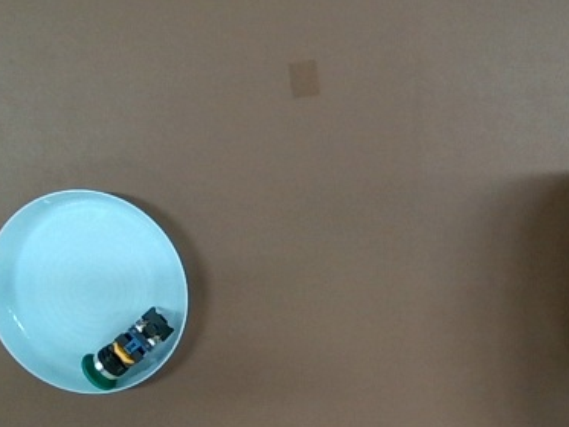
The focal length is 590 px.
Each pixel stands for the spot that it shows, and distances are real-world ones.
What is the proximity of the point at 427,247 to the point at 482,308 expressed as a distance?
0.07 meters

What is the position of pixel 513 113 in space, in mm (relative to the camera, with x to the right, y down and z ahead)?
(190, -83, 489)

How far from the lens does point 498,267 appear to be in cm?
49.9

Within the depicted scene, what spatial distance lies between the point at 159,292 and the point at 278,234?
12.2 cm

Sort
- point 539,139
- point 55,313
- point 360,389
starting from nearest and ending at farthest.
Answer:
point 539,139 → point 360,389 → point 55,313

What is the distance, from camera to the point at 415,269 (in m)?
0.51

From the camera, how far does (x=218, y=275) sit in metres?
0.53

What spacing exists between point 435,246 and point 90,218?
12.09 inches

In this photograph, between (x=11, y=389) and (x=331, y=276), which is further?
(x=11, y=389)

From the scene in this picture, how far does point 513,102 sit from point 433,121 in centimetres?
6.7

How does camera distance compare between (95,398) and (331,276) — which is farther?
(95,398)

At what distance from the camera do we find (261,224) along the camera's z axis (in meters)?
0.52

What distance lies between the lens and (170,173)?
53.2 centimetres

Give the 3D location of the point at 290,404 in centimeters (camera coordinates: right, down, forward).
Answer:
(0.6, 17.7, 53.3)

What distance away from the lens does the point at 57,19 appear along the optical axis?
536mm

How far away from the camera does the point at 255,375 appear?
0.54m

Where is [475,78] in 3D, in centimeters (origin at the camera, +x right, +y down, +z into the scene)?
(15.8, -11.1, 49.1)

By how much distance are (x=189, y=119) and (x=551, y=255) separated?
333 mm

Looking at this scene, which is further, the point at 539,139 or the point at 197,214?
the point at 197,214

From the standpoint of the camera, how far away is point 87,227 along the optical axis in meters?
0.55

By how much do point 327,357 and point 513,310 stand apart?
0.17 meters

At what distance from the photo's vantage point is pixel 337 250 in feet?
1.70

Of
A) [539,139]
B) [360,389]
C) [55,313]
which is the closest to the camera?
[539,139]
